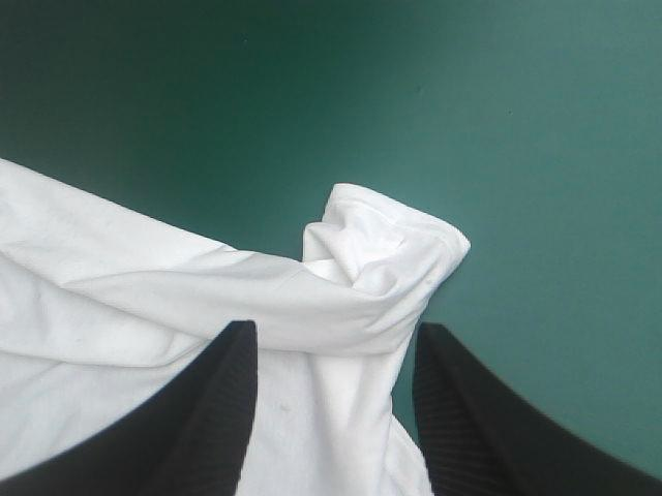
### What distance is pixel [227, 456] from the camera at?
9 cm.

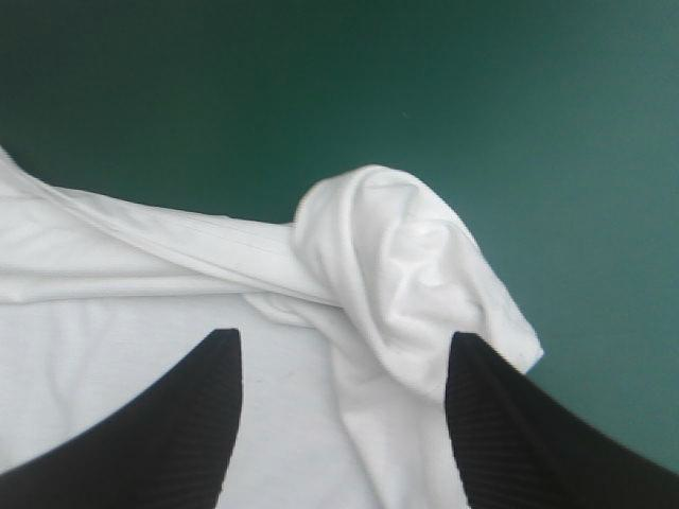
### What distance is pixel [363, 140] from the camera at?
28 cm.

